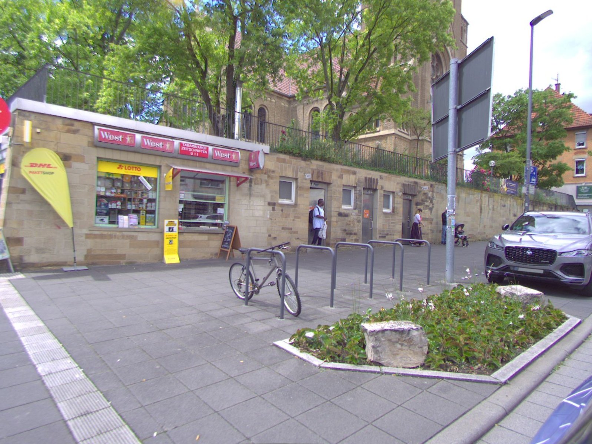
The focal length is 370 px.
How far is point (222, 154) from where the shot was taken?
418 inches

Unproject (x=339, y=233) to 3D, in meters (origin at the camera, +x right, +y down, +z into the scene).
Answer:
(1.63, 0.41, 13.88)

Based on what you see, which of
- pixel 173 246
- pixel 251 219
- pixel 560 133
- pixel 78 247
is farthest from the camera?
pixel 560 133

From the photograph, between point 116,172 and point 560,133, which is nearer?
point 116,172

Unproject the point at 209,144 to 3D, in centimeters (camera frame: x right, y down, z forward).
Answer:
(-248, -215, 1045)

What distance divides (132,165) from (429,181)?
43.1 feet

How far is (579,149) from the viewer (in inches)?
1755

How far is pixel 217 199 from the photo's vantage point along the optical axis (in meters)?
10.9

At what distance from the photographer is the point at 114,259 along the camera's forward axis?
8973 millimetres

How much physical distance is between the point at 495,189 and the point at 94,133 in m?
22.2

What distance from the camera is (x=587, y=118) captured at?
44227 millimetres

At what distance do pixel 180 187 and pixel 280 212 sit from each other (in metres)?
3.31

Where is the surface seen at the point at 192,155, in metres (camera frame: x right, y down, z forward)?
(-2.90, -1.78, 10.14)

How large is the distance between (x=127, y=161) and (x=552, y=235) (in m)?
10.0

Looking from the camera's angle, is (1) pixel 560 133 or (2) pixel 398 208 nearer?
(2) pixel 398 208

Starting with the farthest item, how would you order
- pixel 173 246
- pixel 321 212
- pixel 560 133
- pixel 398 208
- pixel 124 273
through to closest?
pixel 560 133 > pixel 398 208 > pixel 321 212 > pixel 173 246 > pixel 124 273

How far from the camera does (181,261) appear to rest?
31.3 ft

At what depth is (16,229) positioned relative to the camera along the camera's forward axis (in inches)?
304

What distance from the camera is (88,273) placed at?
757cm

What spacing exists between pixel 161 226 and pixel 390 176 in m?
9.80

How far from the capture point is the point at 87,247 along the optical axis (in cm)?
860

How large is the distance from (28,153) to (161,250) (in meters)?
3.68

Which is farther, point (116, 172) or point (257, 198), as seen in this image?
point (257, 198)
